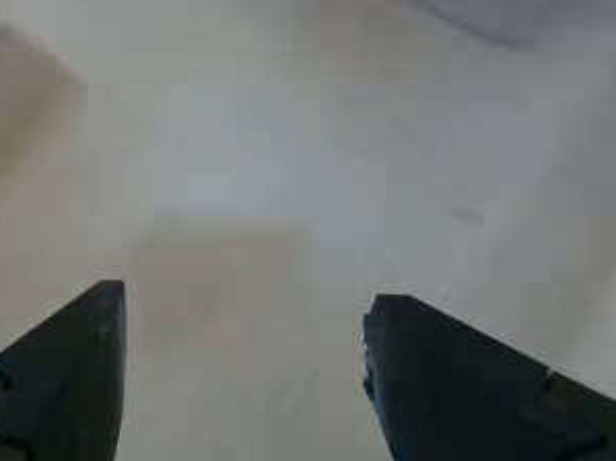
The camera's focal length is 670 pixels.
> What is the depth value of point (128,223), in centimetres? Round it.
15cm
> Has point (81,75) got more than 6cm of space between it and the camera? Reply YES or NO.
YES
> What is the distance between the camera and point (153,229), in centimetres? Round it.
15cm
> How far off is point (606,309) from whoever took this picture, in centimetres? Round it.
20cm
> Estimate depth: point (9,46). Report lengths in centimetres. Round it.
14cm
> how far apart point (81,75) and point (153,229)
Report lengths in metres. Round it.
0.04m
